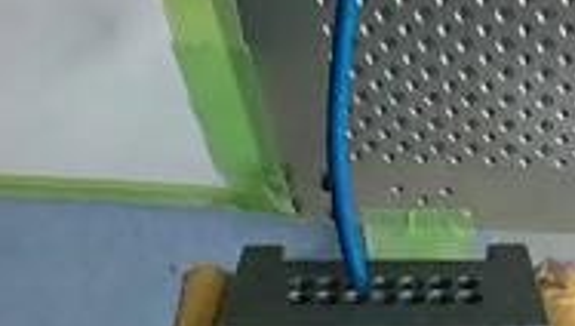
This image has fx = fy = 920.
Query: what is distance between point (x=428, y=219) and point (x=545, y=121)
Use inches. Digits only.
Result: 4.4
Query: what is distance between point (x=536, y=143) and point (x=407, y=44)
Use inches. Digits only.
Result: 3.8
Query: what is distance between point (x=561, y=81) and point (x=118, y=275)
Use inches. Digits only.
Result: 14.8
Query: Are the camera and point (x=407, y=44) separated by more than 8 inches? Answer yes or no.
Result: Yes.
